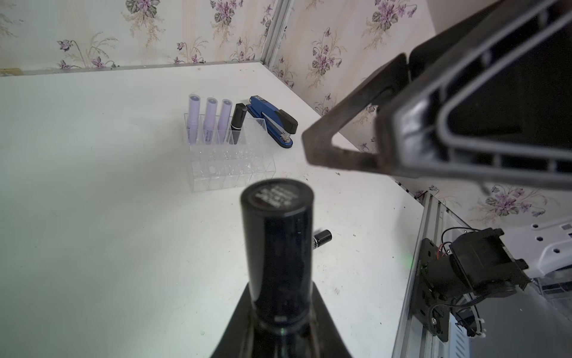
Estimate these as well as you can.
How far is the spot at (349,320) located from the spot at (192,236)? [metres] 0.263 m.
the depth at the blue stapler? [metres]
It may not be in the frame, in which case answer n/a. 0.497 m.
